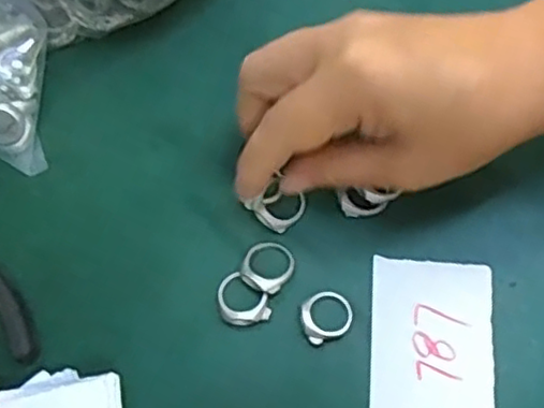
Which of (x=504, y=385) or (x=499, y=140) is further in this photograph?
(x=504, y=385)

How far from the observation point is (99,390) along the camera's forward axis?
0.282 metres

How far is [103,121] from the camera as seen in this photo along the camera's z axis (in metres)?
0.337

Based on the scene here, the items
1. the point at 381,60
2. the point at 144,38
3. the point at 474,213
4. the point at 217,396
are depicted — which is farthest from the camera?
the point at 144,38

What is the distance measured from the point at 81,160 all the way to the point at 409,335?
6.77 inches

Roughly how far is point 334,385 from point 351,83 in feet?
0.411

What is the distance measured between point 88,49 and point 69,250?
11.0 cm

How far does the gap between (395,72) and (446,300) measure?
0.357 feet

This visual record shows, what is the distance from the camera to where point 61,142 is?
336 millimetres

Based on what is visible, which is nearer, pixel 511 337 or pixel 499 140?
pixel 499 140

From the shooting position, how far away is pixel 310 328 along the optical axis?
0.292 metres

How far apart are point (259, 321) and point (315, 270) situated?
0.111 feet

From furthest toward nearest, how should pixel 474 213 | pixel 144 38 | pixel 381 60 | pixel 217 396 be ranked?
pixel 144 38, pixel 474 213, pixel 217 396, pixel 381 60

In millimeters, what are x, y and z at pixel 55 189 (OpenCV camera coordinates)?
(-102, -7, 325)

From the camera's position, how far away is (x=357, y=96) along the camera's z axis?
0.242 m

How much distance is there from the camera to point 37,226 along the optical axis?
31.7 cm

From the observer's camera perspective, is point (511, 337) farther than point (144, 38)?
No

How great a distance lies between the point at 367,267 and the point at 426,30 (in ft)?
0.345

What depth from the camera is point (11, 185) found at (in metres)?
0.327

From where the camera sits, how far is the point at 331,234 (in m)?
0.310

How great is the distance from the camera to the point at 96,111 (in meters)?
0.341

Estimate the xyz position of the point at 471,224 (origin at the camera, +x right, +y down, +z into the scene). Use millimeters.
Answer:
(89, 9, 309)

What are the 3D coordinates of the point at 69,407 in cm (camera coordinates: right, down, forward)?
(-8.2, 8.2, 27.9)
